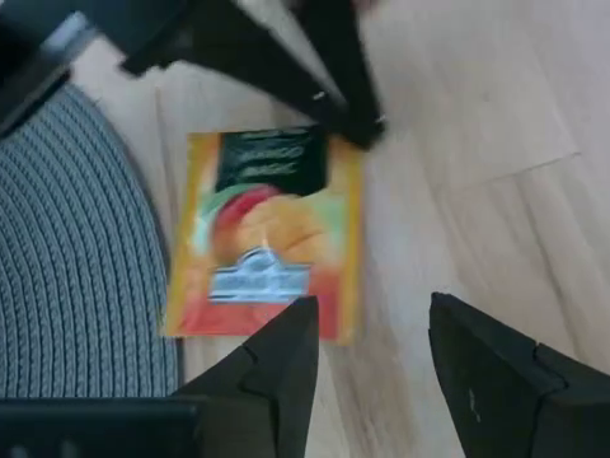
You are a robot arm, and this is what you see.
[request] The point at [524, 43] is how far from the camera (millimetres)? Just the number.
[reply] 132
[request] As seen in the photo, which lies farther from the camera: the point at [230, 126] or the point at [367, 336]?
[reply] point at [230, 126]
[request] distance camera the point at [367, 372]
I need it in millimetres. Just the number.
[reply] 124
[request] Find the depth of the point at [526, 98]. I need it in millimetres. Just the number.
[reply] 127
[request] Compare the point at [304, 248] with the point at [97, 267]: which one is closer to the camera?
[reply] point at [304, 248]
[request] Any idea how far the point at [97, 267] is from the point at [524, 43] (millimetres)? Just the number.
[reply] 173
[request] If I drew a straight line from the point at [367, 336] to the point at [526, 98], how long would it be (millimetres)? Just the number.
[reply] 91
